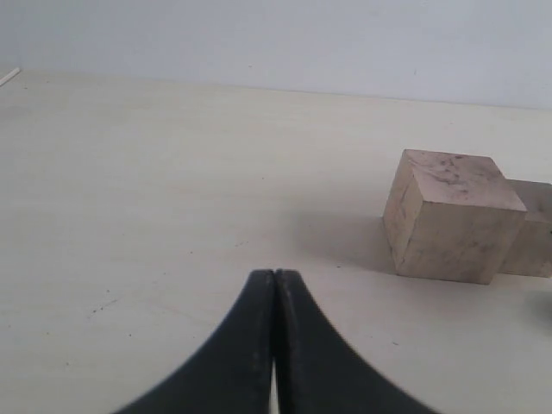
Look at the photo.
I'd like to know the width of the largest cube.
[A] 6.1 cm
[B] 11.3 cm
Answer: B
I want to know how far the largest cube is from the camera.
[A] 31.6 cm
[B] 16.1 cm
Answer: A
